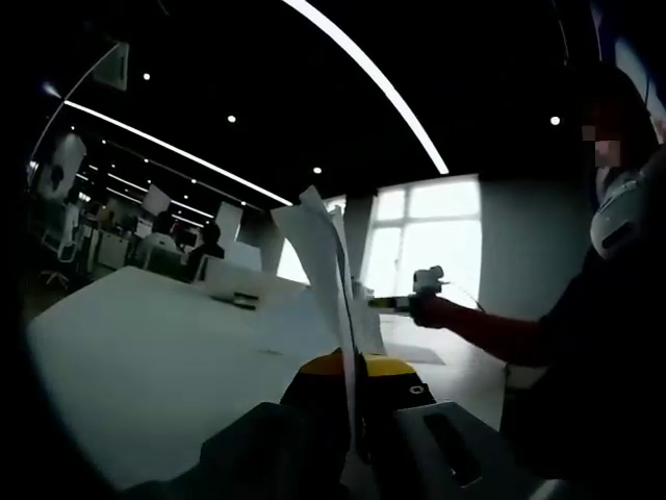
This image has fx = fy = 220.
### Along the camera's optical axis, how much farther is the point at [489, 184] than the point at [249, 334]? Answer in m. Answer in a sentence.
Seen from the camera, the point at [489, 184] lies further off than the point at [249, 334] by about 1.96 m.

### Next: the point at [455, 183] or the point at [495, 278], which is closer to the camera? Answer in a sentence.
Looking at the point at [455, 183] and the point at [495, 278], the camera sits closer to the point at [495, 278].

### Looking at this photo, what's the depth of the point at [478, 293]? Answer in m. Answer in a sentence.
Seen from the camera, the point at [478, 293] lies at a depth of 2.13 m.

### Checking: how far is the point at [249, 334] from the point at [199, 359]? Answer in m. Answer in a sentence.
The actual distance between the point at [249, 334] and the point at [199, 359] is close to 0.20 m.

### what is distance of the point at [524, 281] to the camera
Answer in m. Use a full sentence.
The distance between the camera and the point at [524, 281] comes out to 1.79 m.

